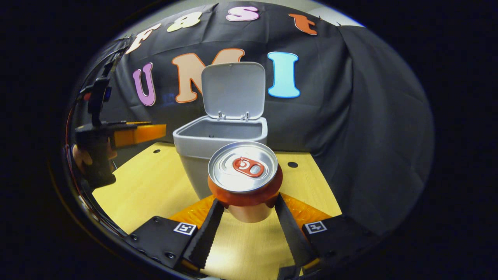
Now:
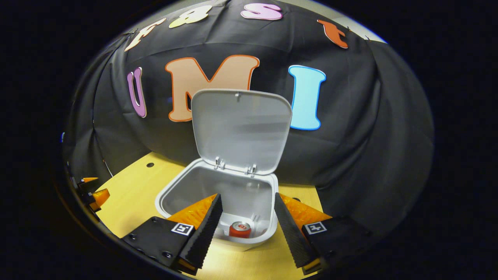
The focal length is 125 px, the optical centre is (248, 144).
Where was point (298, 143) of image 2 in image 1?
[283, 109]
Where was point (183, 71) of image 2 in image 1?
[187, 63]
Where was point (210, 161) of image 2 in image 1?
[214, 116]
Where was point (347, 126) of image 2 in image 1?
[324, 93]
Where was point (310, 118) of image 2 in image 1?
[290, 88]
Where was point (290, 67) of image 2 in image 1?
[268, 53]
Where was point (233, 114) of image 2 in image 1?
[229, 77]
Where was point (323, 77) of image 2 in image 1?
[296, 58]
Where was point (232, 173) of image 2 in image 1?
[231, 121]
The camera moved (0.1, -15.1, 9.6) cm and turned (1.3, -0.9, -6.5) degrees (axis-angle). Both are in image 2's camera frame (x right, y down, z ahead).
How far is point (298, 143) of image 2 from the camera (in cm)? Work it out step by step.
Match in image 1: (283, 109)
Lens distortion: too large to triangulate
Depth ≈ 47.2 cm
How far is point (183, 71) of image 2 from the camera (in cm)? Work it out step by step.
Match in image 1: (187, 63)
Lens distortion: too large to triangulate
Depth ≈ 33.8 cm
